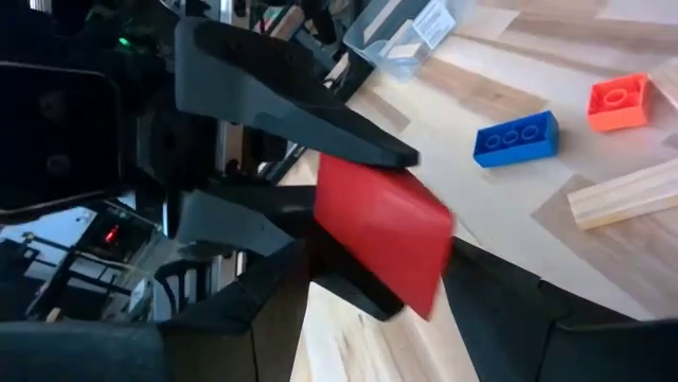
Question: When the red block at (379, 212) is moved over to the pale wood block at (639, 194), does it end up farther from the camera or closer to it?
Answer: Farther

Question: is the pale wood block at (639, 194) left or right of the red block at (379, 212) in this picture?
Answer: Right

